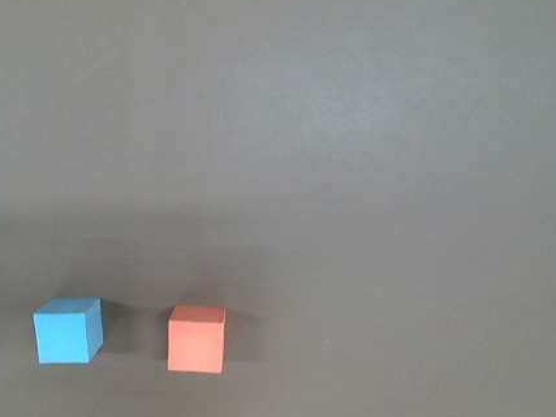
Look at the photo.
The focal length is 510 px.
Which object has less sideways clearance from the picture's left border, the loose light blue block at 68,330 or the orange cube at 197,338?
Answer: the loose light blue block
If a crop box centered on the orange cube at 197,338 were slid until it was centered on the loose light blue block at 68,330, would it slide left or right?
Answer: left
